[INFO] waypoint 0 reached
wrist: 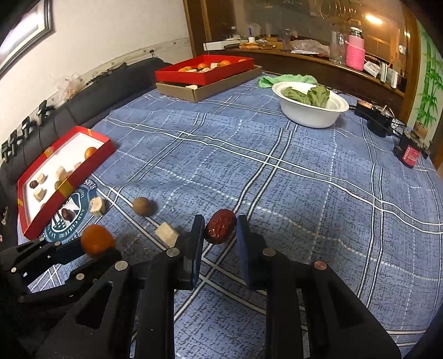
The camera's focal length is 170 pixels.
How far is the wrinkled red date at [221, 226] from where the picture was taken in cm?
Around 11.8 centimeters
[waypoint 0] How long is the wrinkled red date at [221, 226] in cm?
Around 2.9 centimeters
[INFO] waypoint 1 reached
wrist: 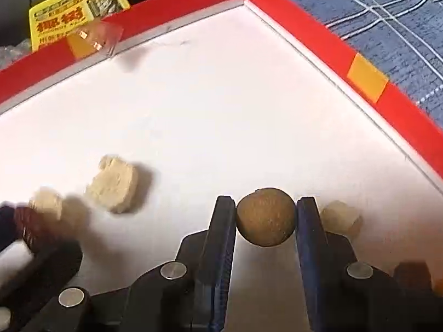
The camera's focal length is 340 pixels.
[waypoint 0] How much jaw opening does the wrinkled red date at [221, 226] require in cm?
Around 1.9 centimeters
